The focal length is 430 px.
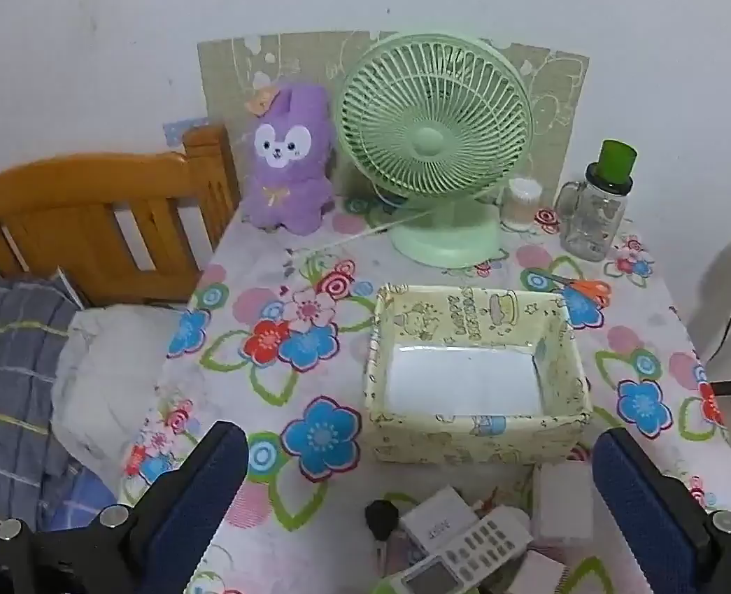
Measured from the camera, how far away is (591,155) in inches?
24.69

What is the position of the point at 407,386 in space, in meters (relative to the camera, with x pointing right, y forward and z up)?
(0.045, 0.457, -0.097)

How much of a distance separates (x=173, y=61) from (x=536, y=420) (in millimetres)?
705

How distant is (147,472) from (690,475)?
0.603 meters

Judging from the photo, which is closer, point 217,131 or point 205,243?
point 217,131

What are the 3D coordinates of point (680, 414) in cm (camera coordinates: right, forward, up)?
(37.9, 40.7, -14.5)

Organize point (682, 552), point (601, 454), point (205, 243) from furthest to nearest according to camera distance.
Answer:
point (205, 243) → point (601, 454) → point (682, 552)

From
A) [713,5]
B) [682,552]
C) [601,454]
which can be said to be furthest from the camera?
[713,5]

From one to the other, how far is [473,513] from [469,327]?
0.653 feet

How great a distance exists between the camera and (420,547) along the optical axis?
0.330 m

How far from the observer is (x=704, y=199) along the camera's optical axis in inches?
25.04

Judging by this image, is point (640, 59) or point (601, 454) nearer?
point (601, 454)

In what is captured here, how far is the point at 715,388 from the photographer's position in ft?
3.708

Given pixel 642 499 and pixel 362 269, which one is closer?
pixel 642 499

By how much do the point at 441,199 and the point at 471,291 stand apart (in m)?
0.140

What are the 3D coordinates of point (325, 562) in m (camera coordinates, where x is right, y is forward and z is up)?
(-0.043, 0.337, -0.239)

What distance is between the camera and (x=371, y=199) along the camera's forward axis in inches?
28.43

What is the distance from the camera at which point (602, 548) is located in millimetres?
317

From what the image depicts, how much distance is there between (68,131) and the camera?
65.1 centimetres

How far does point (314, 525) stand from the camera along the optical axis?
0.362 meters

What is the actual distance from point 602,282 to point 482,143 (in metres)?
0.311

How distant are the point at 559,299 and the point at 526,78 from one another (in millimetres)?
360

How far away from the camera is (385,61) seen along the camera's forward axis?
38.5cm
